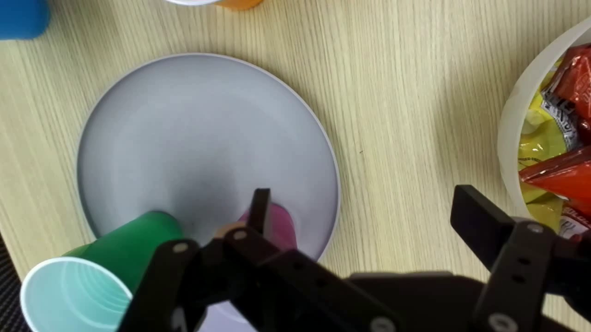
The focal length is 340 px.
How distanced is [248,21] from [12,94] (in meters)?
0.252

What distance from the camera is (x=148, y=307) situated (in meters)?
0.085

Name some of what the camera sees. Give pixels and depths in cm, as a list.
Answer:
- desk (392, 139): 32.1 cm

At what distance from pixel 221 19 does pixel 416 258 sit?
0.302 metres

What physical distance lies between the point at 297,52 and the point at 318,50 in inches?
0.75

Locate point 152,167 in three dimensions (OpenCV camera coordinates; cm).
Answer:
(-14.7, 0.1, 34.1)

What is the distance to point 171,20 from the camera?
0.311 meters

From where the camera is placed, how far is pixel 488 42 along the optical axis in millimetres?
295

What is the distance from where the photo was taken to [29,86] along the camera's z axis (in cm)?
33.8

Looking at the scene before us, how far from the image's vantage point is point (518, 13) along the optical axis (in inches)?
11.36

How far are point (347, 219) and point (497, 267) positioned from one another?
10.05 inches

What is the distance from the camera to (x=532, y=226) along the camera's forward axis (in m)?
0.118

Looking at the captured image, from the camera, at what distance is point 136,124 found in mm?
331

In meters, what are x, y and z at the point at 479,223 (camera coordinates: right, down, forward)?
(0.074, 0.023, 0.137)

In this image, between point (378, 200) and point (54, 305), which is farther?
point (378, 200)

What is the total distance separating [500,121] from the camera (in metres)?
0.309

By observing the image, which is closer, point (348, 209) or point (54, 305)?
point (54, 305)

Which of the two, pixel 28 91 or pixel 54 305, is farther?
pixel 28 91
